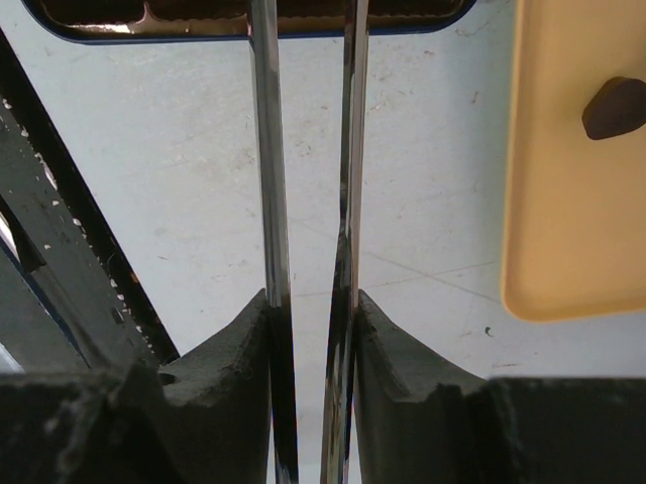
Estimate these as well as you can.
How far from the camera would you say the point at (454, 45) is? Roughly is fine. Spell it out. twenty-three centimetres
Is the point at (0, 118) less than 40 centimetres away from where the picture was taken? yes
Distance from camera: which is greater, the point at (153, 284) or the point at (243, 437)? the point at (153, 284)
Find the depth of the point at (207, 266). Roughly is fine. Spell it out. thirty-one centimetres
